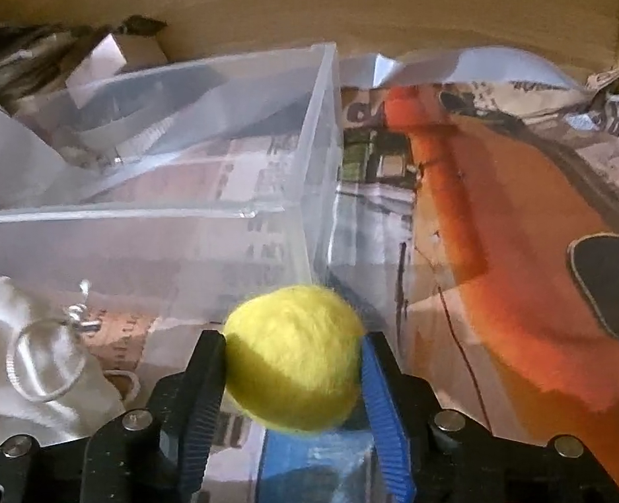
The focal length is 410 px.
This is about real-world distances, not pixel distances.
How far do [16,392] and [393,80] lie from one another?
34.8 centimetres

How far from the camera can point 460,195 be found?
230mm

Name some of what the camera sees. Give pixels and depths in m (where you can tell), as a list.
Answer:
- clear bin (128, 216)
- yellow felt ball (295, 355): 0.114 m
- bench (532, 270): 0.181 m

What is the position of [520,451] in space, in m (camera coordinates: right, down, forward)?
(0.045, 0.042, 0.070)

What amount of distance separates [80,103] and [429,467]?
33.6cm

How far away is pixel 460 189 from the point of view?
0.769 feet

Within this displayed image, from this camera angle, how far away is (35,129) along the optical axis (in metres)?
0.291

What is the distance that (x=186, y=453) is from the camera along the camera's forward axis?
7.1cm

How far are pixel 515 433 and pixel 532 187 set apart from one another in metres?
0.160

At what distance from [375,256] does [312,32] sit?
0.228 metres

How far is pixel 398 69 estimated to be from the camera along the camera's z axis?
32.3 cm

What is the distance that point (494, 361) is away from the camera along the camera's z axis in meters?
0.149

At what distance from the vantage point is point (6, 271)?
18.3 centimetres

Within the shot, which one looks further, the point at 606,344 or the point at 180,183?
the point at 180,183

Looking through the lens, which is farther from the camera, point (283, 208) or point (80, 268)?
point (80, 268)

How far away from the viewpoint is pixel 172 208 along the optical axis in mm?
130

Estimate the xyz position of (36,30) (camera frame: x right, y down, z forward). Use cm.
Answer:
(-28.1, -23.1, 30.7)

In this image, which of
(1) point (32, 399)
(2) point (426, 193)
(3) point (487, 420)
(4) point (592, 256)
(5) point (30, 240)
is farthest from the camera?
(2) point (426, 193)
